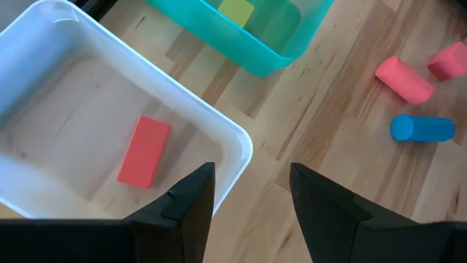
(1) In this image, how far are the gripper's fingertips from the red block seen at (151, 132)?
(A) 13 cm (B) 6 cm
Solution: A
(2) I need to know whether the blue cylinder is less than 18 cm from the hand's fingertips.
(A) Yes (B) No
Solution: B
